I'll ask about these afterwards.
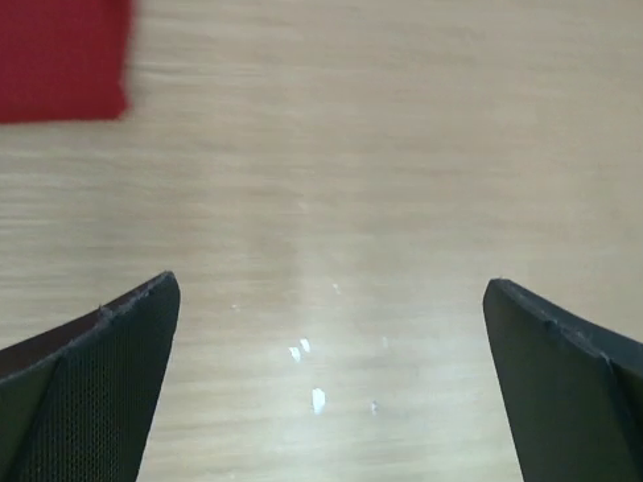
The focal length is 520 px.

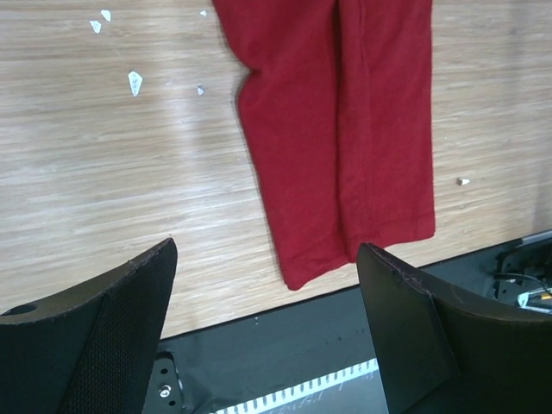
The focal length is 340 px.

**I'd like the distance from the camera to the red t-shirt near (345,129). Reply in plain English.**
The red t-shirt near (345,129) sits about 30.6 centimeters away.

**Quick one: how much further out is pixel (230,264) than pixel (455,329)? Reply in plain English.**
It's 24.0 centimeters deeper.

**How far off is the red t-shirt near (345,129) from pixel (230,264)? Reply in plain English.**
Looks like 16.1 centimeters.

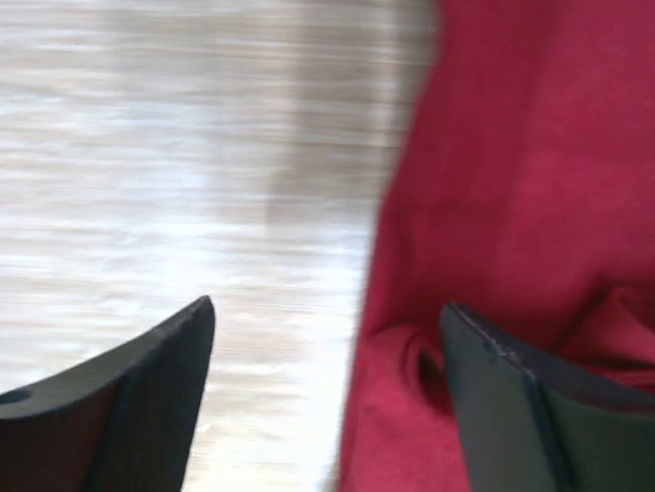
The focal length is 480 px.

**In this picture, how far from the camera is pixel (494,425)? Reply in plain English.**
Somewhere near 10.0 centimeters.

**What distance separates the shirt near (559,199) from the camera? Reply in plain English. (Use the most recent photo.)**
About 16.1 centimeters from the camera.

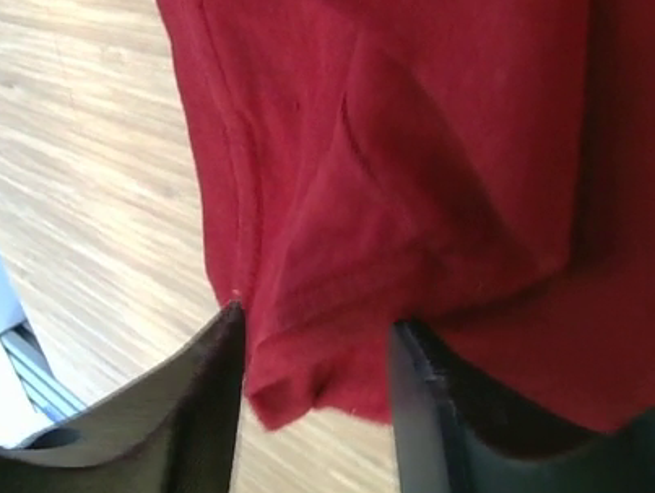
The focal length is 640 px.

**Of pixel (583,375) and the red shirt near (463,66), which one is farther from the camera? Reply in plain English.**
I think pixel (583,375).

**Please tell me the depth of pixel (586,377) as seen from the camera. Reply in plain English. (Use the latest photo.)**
12.0 centimeters.

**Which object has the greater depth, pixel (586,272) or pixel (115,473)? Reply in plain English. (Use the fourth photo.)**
Pixel (586,272) is deeper.

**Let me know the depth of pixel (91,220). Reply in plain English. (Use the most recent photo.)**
Estimated at 27.4 centimeters.

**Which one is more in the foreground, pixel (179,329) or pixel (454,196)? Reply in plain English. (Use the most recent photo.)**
Going with pixel (454,196).

